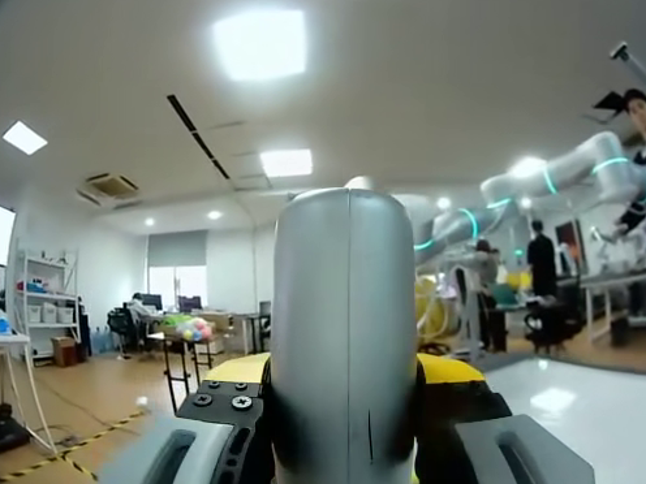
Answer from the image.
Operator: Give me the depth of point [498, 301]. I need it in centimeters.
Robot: 213.8
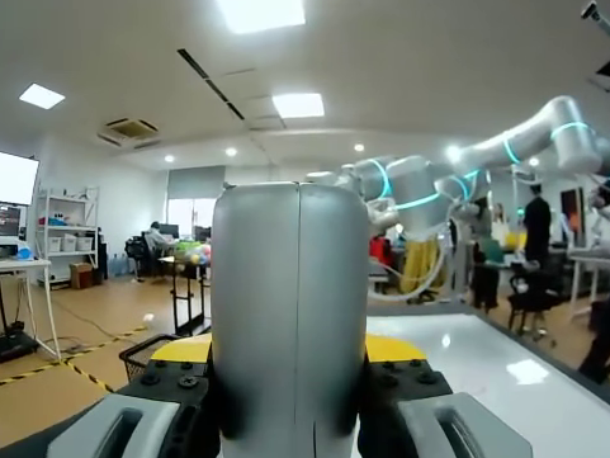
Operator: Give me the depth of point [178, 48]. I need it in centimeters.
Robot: 183.0
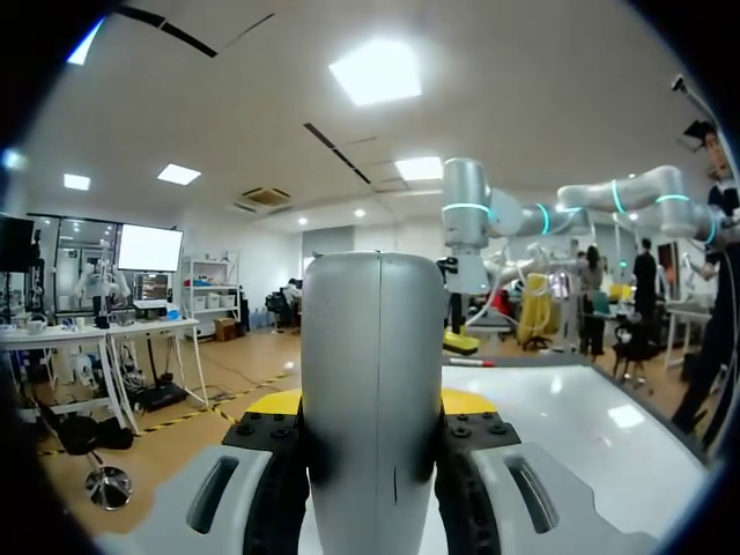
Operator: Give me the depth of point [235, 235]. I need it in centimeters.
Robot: 441.2
